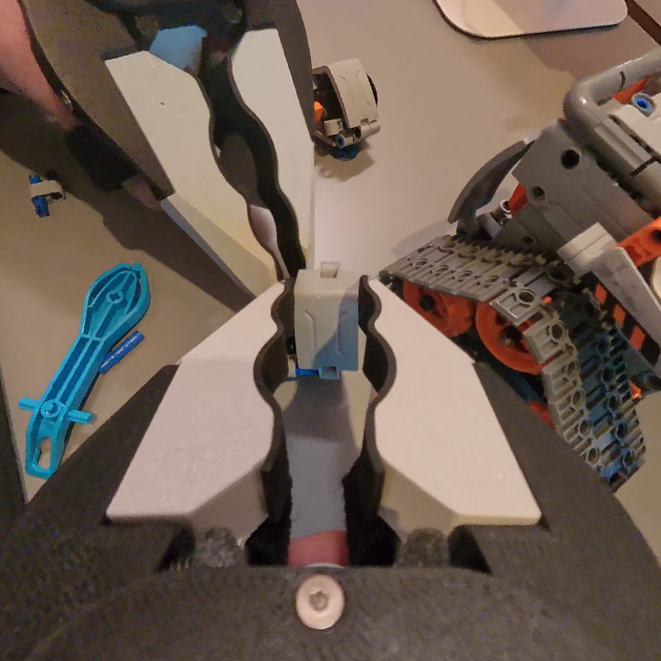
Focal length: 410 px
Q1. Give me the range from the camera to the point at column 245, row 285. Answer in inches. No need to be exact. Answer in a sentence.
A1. The depth at the point at column 245, row 285 is 6 in.

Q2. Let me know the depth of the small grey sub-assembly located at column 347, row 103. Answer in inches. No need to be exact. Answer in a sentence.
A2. Seen from the camera, the small grey sub-assembly located at column 347, row 103 lies at a depth of 9 in.

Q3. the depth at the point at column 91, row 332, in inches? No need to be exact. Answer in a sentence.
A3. The camera sees the point at column 91, row 332 at a depth of 7 in.

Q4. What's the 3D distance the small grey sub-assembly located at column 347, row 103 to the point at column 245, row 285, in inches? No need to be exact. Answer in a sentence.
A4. The straight-line distance between the small grey sub-assembly located at column 347, row 103 and the point at column 245, row 285 is 5 in.

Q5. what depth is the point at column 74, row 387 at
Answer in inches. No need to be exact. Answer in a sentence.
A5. The z-distance from the camera to the point at column 74, row 387 is 7 in.

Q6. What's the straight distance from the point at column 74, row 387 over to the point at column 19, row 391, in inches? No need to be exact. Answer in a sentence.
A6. Between the point at column 74, row 387 and the point at column 19, row 391, the distance is 1 in.

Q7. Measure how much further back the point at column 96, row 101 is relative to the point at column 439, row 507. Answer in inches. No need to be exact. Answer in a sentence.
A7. The point at column 96, row 101 is farther from the camera than the point at column 439, row 507 by 2 in.

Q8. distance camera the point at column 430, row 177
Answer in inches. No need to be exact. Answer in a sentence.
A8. The point at column 430, row 177 has a depth from the camera of 10 in.

